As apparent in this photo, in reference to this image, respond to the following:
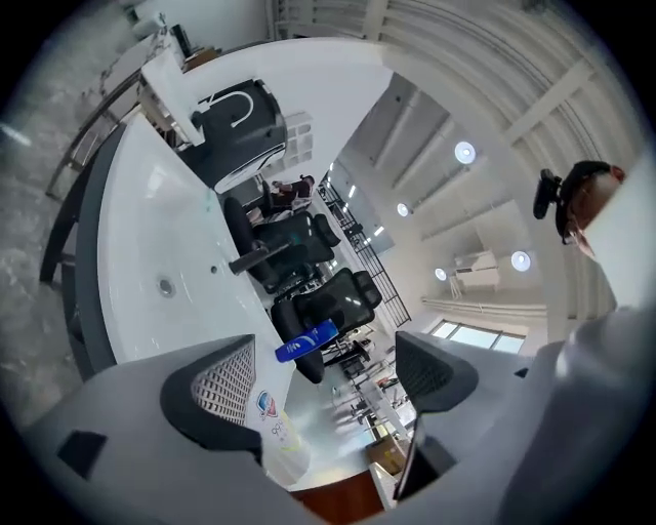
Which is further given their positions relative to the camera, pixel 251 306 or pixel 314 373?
pixel 314 373

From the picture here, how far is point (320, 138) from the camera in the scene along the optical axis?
2.783 metres

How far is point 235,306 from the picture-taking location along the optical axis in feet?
1.160

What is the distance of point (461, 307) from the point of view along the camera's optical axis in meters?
4.460

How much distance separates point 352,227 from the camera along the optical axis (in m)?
6.864

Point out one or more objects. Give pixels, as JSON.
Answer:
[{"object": "fallen bottle", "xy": [276, 430]}]

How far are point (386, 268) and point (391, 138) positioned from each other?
18.090 ft

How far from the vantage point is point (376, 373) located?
14.622 ft

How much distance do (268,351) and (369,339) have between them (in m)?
6.685

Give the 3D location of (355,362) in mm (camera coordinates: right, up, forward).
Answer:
(1050, -3849, 5189)

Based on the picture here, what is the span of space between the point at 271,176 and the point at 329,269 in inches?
190.55

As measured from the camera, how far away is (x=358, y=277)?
1.379 metres

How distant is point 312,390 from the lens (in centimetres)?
164.3

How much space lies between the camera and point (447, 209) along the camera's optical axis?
194.58 inches

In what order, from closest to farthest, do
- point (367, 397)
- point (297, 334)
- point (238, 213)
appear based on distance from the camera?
point (238, 213) → point (297, 334) → point (367, 397)

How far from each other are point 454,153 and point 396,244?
169.30 inches

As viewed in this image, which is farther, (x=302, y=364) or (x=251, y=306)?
(x=302, y=364)

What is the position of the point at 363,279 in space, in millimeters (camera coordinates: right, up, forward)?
(328, -169, 1383)
